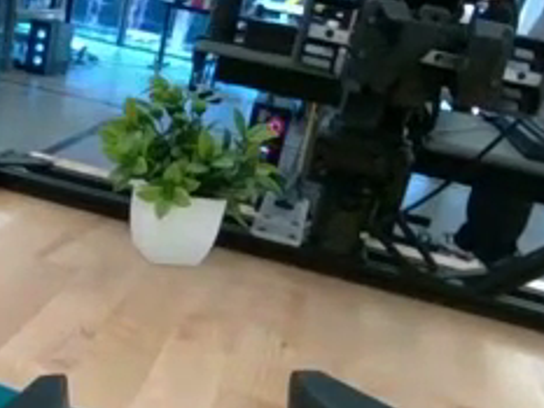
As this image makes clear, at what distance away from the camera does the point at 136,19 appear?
4804 millimetres

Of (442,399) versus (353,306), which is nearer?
(442,399)

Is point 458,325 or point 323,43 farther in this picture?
point 458,325

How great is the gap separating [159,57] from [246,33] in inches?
137.03

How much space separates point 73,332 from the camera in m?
0.503

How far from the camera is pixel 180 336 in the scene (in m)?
0.541

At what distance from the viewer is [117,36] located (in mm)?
4840

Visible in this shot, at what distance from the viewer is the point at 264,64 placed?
130.6cm

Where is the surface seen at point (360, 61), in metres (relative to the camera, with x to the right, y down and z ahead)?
(0.059, -0.100, 0.574)

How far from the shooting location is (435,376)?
1.941 feet

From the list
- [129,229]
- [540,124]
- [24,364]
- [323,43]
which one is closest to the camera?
[24,364]

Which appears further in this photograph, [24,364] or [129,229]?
[129,229]

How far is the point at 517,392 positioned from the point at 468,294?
0.159 meters

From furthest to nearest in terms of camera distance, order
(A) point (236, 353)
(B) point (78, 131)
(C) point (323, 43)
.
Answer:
(B) point (78, 131) > (C) point (323, 43) > (A) point (236, 353)

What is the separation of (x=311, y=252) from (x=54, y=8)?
14.644 ft

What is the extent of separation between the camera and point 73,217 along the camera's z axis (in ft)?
2.400

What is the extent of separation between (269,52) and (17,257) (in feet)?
3.023

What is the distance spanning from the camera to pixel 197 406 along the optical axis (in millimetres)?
455

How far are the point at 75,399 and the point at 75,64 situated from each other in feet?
15.975

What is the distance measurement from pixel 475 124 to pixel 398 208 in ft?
2.687

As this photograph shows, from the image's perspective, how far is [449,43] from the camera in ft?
1.920

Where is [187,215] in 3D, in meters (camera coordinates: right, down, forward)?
(-0.073, 0.010, 0.644)

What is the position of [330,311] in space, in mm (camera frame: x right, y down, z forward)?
(46, 92, 663)
